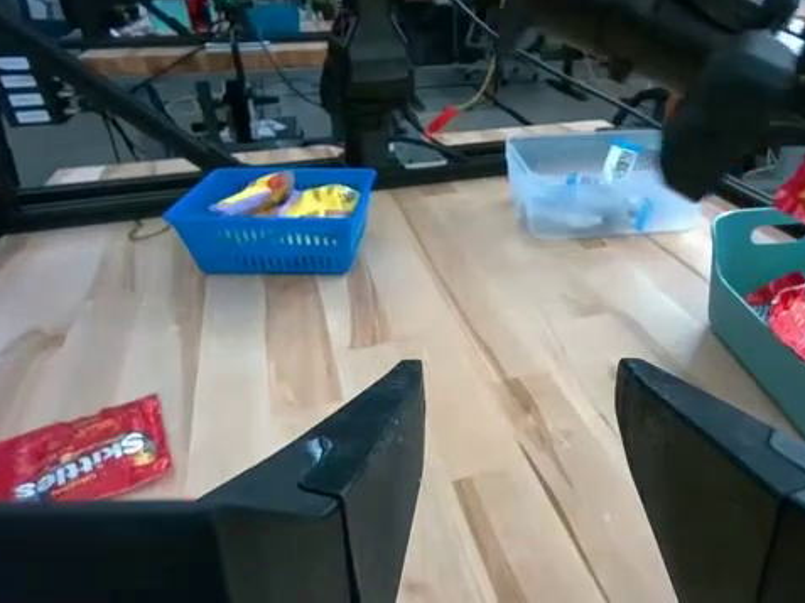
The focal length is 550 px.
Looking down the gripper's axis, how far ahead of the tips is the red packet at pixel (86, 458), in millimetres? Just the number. 141
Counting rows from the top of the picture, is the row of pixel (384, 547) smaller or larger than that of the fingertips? larger
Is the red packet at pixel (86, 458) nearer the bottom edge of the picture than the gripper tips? yes
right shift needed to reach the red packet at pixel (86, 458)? no
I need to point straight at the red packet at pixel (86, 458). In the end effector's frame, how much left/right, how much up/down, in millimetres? left by 219, down by 124
